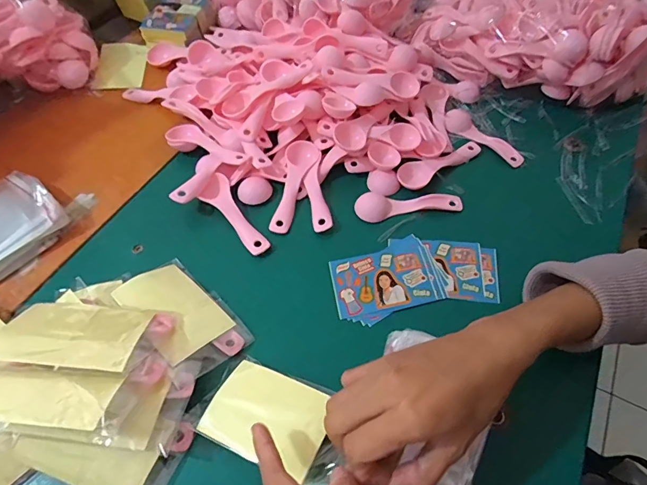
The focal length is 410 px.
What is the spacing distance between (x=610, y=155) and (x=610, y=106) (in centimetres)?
7.6

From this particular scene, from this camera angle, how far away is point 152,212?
1.481 feet

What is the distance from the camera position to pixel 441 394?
0.21 metres

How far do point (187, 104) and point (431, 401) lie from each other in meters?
0.42

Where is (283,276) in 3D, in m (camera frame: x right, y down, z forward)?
(-0.036, 0.032, 0.399)

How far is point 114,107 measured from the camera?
53.1cm

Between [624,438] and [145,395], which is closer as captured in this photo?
[145,395]

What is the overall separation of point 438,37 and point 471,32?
4.2cm

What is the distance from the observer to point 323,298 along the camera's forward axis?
15.09 inches

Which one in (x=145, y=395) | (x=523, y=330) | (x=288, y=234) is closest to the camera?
(x=523, y=330)

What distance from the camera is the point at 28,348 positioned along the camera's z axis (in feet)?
1.03

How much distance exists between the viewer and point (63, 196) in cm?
45.8

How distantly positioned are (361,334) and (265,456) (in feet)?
0.44

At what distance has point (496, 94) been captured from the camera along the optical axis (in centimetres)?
50.9

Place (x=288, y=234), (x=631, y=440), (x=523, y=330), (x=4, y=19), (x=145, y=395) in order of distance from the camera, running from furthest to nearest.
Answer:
(x=631, y=440), (x=4, y=19), (x=288, y=234), (x=145, y=395), (x=523, y=330)

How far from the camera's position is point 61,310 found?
0.35 m

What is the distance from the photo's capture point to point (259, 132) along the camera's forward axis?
0.47 metres

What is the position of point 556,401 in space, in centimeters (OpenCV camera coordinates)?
(20.3, 13.9, 34.0)

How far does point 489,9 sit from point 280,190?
33.4cm

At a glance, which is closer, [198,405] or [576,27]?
[198,405]

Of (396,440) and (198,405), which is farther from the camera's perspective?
(198,405)

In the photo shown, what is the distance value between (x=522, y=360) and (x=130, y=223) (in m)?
0.39

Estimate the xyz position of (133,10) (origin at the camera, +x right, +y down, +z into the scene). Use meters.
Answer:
(-0.265, -0.327, 0.613)
